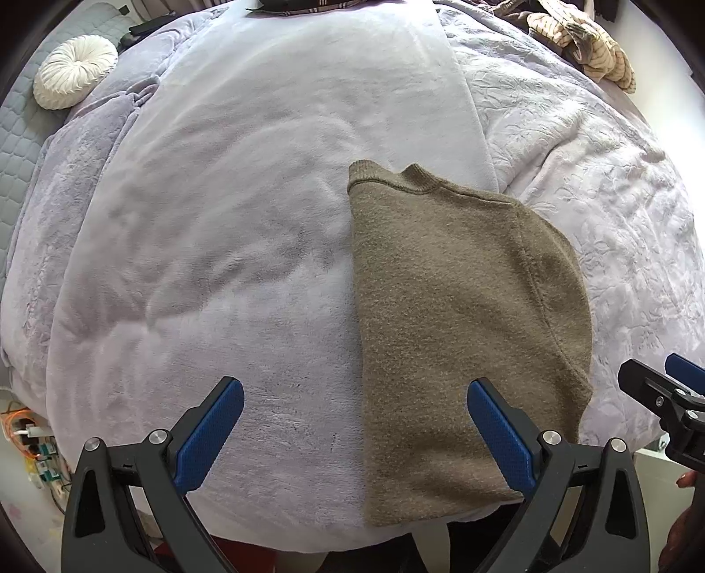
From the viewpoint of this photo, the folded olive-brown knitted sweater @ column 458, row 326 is 179 millimeters away.
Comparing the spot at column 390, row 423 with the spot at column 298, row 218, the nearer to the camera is the spot at column 390, row 423.
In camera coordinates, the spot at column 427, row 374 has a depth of 166 millimeters.
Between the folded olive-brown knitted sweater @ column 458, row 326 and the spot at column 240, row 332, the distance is 174 millimeters.
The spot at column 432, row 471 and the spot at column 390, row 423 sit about 49 millimeters from each other.
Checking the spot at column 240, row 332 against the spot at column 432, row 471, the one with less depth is the spot at column 432, row 471.
